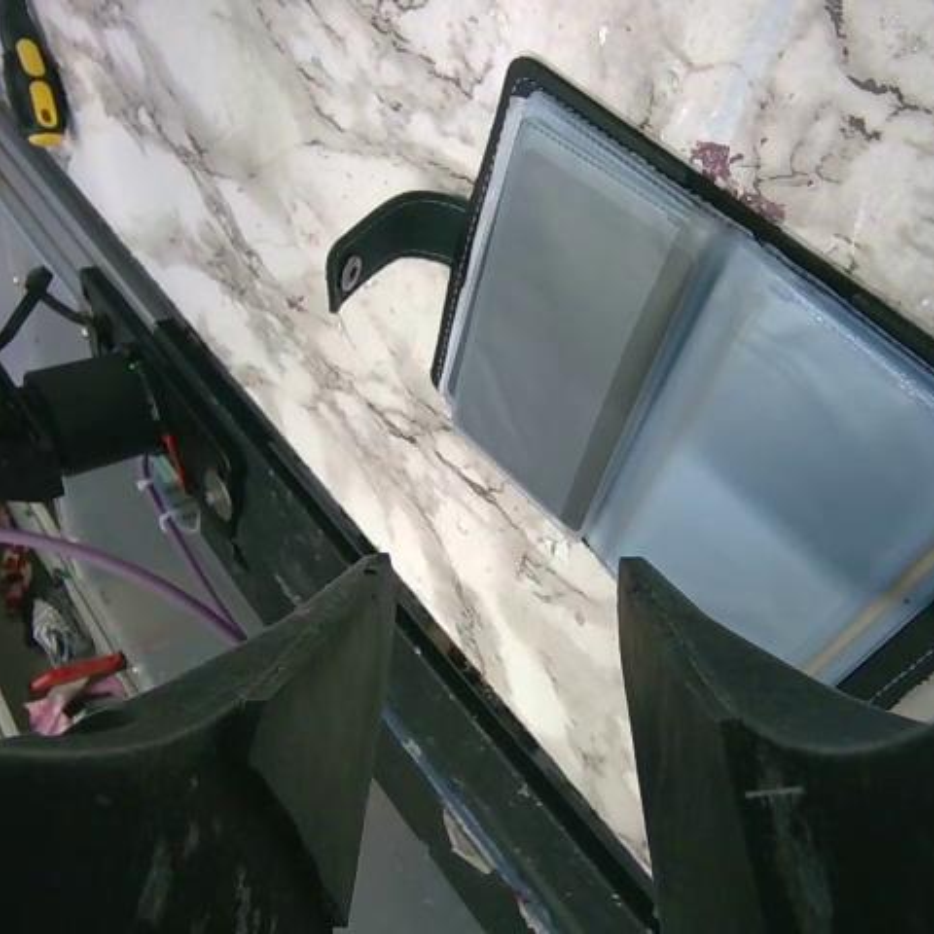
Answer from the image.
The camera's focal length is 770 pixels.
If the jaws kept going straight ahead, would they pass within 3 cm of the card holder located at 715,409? No
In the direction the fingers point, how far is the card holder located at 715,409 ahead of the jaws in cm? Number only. 3.5
